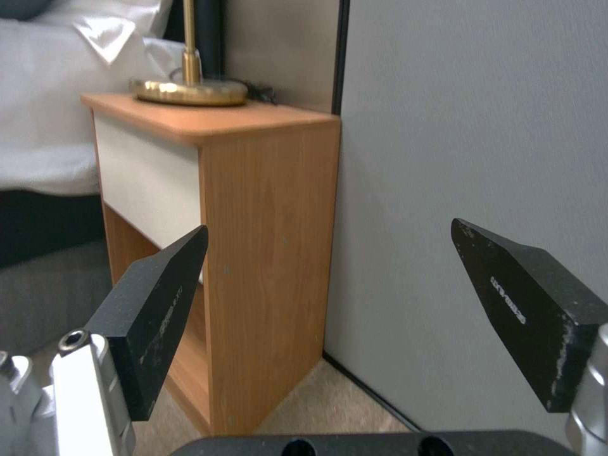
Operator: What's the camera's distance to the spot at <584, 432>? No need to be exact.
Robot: 7 cm.
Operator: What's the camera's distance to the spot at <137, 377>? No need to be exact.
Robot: 8 cm.
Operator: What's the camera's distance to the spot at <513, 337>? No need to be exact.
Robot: 9 cm.
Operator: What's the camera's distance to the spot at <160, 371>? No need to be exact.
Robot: 9 cm.
